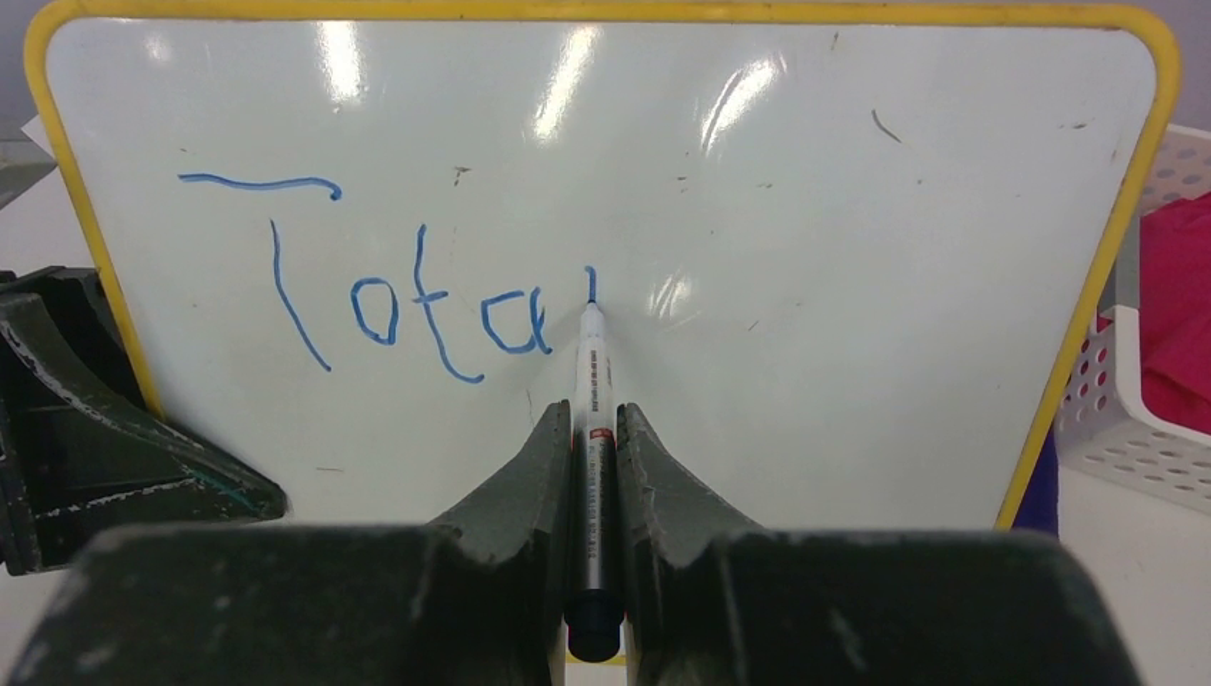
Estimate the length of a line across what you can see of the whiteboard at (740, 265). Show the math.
True size ≈ 34.9 cm
Edge pixels: (97, 262), (1107, 268)
Size in the image = sqrt((1107 - 97)^2 + (268 - 262)^2) = 1010 px
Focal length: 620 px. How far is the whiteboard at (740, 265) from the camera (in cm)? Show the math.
Depth = focal length * true size / size in the image = 620 * 34.9 / 1010 = 21.4 cm
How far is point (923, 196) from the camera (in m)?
0.204
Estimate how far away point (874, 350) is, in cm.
23.3
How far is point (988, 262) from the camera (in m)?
0.213
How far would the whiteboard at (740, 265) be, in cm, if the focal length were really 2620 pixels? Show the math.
Depth = focal length * true size / size in the image = 2620 * 34.9 / 1010 = 90.5 cm
